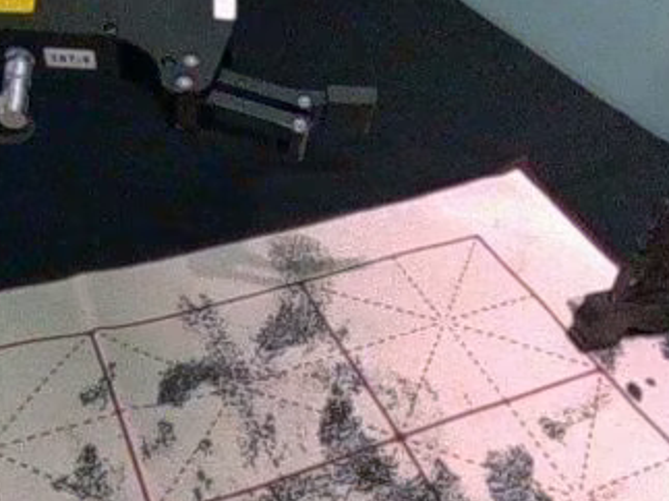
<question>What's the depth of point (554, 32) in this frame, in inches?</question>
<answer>22.3in</answer>
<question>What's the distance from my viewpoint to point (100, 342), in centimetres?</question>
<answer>34.4cm</answer>
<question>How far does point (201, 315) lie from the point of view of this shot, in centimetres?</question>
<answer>36.3cm</answer>
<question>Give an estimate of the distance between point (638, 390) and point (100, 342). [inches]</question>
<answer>9.0in</answer>
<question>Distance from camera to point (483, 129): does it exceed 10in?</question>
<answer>yes</answer>
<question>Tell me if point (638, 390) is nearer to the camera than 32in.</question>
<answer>yes</answer>
